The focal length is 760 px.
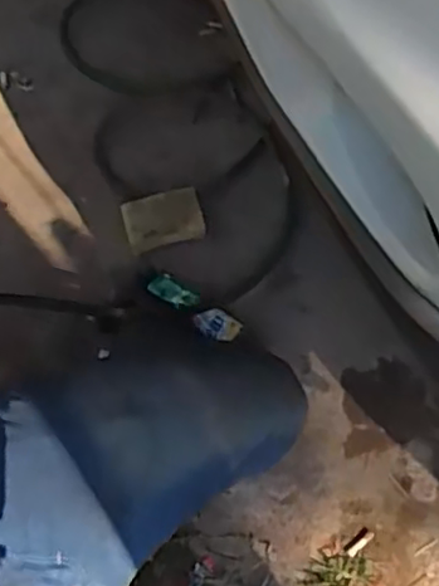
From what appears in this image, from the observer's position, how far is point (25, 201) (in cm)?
112.1

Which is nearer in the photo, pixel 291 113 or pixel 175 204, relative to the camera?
pixel 291 113

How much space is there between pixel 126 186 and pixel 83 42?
331mm

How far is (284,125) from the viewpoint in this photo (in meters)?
0.548

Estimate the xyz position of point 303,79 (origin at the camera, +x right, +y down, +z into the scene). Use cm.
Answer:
(5.4, -13.7, 49.5)

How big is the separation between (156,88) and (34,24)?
27.6 cm

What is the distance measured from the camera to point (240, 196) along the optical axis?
110.1 centimetres

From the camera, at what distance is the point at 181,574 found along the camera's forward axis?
2.626 feet

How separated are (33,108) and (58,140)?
82 mm

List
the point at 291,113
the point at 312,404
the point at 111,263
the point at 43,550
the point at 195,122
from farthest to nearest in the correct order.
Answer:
the point at 195,122
the point at 111,263
the point at 312,404
the point at 43,550
the point at 291,113

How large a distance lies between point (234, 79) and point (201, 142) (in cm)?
17.7

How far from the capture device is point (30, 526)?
608 millimetres

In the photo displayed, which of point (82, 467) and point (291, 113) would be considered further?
point (82, 467)

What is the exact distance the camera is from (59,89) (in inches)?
49.96

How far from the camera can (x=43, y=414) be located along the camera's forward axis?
666mm

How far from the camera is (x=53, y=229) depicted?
1.093 metres

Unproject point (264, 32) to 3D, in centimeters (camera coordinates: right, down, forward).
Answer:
(3.0, -17.5, 51.9)

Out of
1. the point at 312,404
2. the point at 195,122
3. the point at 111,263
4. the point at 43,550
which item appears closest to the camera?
the point at 43,550

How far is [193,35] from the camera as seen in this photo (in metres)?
1.342

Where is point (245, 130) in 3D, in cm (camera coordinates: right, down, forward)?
(4.0, -24.9, 117.7)

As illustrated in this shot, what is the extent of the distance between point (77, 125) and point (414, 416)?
2.313 feet

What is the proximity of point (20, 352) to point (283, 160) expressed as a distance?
0.466 m

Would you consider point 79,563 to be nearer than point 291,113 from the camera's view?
No
